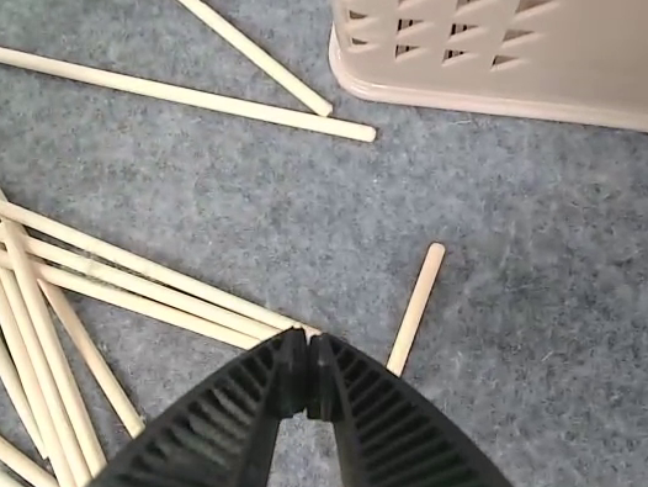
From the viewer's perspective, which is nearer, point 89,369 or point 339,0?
point 339,0

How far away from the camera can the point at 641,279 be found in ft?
0.627

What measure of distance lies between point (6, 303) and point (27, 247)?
0.073 feet

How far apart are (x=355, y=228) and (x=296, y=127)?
4.5 cm

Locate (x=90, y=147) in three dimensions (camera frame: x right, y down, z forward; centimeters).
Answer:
(-9.0, -3.7, 22.2)

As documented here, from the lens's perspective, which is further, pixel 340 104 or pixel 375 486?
pixel 340 104

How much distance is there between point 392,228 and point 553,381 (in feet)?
0.256

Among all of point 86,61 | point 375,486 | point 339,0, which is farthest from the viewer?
point 86,61

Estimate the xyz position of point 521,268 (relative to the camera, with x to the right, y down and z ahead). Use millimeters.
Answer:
(71, 9, 196)

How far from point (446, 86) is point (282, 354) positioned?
12.4 cm

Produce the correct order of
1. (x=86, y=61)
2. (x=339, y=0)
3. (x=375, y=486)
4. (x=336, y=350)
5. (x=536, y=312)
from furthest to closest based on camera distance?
(x=86, y=61), (x=536, y=312), (x=339, y=0), (x=336, y=350), (x=375, y=486)

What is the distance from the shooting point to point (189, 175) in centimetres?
21.6

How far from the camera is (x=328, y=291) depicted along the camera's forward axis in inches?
7.99

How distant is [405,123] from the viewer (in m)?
0.210

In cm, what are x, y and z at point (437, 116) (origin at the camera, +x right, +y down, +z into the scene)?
(4.3, -4.8, 20.9)

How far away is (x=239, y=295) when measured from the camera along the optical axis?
20.6cm

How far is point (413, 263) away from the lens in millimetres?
201

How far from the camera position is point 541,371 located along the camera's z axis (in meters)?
0.190

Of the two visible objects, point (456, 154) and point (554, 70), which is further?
point (456, 154)

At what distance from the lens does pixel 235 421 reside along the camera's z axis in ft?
0.322

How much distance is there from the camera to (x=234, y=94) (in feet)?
0.720

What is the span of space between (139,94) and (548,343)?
0.588 ft

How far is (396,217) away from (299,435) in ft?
0.281
